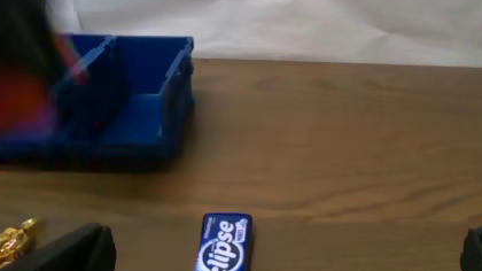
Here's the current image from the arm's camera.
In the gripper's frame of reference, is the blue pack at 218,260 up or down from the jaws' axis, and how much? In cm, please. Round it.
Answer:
14 cm down
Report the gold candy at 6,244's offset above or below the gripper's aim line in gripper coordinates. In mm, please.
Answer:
141 mm down
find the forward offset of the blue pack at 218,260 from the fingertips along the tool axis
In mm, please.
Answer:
103 mm
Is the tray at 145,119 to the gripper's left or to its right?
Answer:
left
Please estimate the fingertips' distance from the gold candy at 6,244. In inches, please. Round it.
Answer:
11 in
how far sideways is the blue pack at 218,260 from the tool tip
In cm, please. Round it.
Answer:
5 cm left
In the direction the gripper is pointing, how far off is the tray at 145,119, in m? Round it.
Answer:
0.31 m
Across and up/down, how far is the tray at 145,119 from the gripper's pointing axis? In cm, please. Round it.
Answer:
18 cm left / 14 cm down
